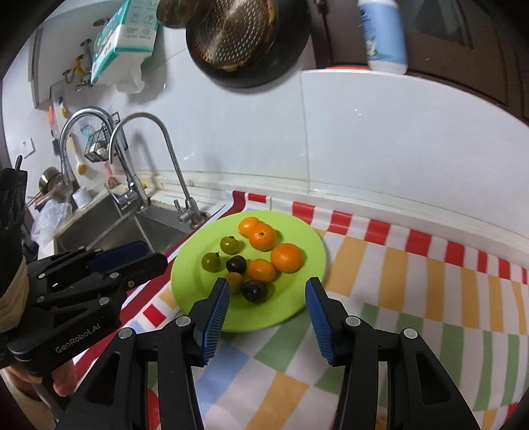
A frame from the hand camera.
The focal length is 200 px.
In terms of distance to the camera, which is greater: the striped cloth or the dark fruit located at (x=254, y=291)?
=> the dark fruit
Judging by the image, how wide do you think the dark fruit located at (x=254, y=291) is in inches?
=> about 1.2 in
